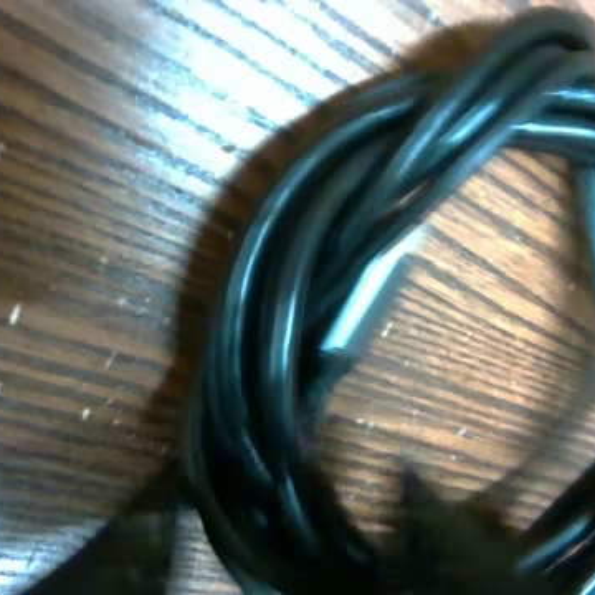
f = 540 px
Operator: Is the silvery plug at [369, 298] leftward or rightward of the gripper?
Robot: right
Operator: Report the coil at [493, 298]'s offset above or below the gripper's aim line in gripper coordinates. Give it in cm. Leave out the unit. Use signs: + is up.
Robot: 2
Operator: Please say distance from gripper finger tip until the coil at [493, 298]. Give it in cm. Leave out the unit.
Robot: 6
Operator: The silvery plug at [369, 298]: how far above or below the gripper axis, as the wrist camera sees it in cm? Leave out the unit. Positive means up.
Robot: 3
